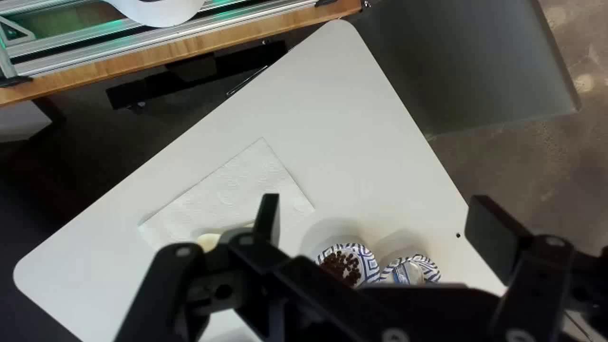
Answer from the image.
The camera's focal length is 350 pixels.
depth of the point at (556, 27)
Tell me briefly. About 161.7cm.
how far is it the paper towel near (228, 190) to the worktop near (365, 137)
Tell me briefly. About 28.8cm apart.
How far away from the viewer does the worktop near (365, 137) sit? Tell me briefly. Roughly 69.8cm from the viewpoint.
